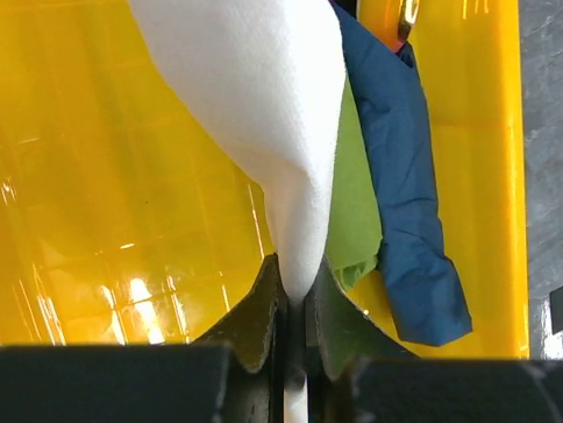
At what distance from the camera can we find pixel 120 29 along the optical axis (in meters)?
0.20

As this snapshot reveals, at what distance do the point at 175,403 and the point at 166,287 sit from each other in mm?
207

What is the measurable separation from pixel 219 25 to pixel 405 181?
0.551ft

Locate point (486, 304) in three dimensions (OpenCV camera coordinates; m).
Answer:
(0.114, 0.052, 0.247)

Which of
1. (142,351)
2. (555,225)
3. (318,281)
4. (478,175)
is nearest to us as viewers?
(142,351)

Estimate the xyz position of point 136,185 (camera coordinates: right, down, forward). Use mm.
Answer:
(-68, -12, 218)

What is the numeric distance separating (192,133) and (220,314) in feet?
0.31

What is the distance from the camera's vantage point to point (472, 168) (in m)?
0.23

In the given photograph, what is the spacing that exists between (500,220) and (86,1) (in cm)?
21.8

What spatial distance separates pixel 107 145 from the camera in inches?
8.28

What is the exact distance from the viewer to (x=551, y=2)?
11.15 inches

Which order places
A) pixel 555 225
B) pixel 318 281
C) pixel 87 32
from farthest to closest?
1. pixel 555 225
2. pixel 87 32
3. pixel 318 281

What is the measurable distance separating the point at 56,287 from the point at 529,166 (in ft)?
0.97

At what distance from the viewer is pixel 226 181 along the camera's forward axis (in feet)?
0.76

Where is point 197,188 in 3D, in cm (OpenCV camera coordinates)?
(-4.2, -1.2, 22.8)

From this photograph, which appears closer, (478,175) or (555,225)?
(478,175)

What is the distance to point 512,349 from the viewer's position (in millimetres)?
242

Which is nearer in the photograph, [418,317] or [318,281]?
[318,281]

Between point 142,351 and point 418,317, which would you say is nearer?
point 142,351

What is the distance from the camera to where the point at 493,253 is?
236 millimetres

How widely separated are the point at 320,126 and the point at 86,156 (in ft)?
0.48

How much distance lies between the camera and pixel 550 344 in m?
0.35

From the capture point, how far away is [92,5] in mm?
197
